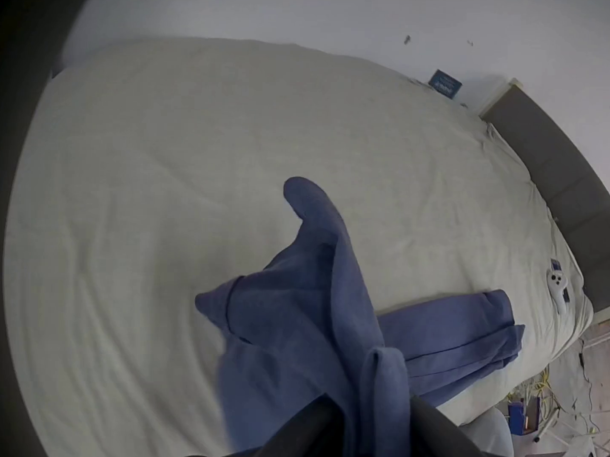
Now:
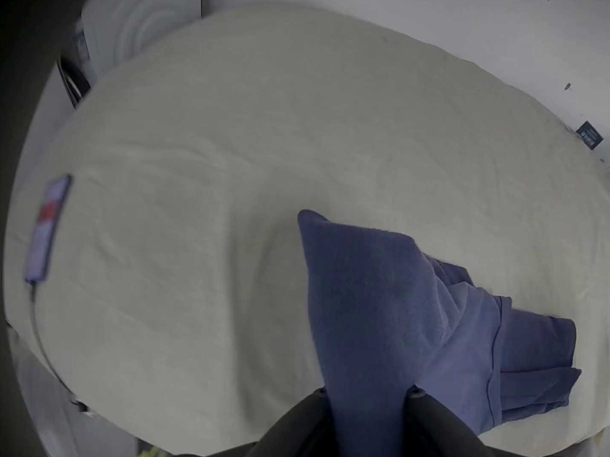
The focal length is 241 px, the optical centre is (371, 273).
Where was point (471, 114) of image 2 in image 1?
[240, 94]
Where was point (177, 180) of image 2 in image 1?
out of view
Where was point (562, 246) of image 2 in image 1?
[354, 196]
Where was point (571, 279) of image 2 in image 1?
[371, 231]
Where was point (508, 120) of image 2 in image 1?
[302, 84]
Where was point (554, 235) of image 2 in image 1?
[336, 186]
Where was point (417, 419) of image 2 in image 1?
on the gripper
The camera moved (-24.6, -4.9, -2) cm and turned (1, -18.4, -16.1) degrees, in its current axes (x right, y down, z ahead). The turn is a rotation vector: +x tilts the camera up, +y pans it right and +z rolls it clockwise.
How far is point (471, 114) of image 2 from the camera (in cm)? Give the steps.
In image 1: (240, 94)
Lens distortion: too large to triangulate
Estimated depth ~ 41.6 cm
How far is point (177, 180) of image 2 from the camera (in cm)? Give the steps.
In image 1: out of view, so can't triangulate
Estimated depth ~ 20.1 cm
